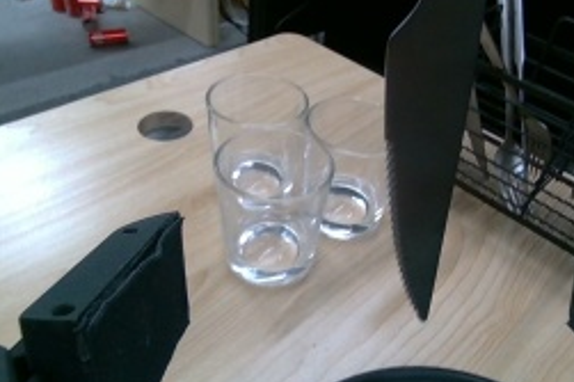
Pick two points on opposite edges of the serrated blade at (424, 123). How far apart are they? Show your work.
Real span ≈ 2.1 cm
Opposite edges: (384, 117), (464, 130)
Apparent span = √((464 − 384)² + (130 − 117)²) = 81 px
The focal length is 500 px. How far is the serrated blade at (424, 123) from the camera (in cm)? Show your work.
Distance = focal length × real span ÷ apparent span = 500 × 2.1 ÷ 81 = 13.0 cm
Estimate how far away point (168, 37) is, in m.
2.028
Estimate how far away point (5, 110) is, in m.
1.527
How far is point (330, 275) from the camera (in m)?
0.355
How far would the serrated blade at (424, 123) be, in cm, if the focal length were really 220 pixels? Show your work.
Distance = focal length × real span ÷ apparent span = 220 × 2.1 ÷ 81 = 5.7 cm
